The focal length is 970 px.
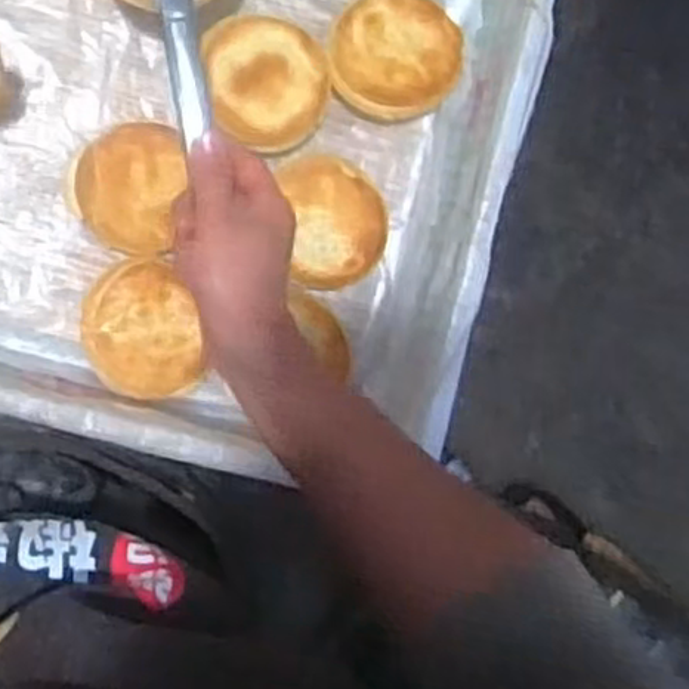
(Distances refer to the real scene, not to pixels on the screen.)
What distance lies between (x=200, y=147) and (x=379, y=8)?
0.212 m

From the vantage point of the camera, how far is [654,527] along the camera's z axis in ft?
6.233

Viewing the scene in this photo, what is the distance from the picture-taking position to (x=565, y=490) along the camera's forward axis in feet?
6.201

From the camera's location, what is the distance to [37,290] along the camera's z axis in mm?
703

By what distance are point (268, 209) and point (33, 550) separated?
0.849ft

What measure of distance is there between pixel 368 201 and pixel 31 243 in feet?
0.831

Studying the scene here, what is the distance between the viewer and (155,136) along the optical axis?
26.62 inches

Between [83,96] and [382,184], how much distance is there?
241mm

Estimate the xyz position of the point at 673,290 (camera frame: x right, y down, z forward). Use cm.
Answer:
(59.2, -10.7, 188.5)

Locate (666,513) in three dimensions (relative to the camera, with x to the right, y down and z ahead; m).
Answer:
(0.558, 0.287, 1.889)

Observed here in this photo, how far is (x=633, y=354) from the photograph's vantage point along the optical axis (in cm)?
189.6

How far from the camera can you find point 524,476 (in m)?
1.791

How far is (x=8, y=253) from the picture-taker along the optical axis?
0.693 metres

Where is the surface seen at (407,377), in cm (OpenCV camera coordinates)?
(4.2, 2.1, 71.1)

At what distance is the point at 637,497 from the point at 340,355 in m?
1.310

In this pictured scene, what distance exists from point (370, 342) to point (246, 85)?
0.220m

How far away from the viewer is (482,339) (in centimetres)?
174.4

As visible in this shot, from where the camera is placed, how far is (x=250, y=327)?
1.871ft
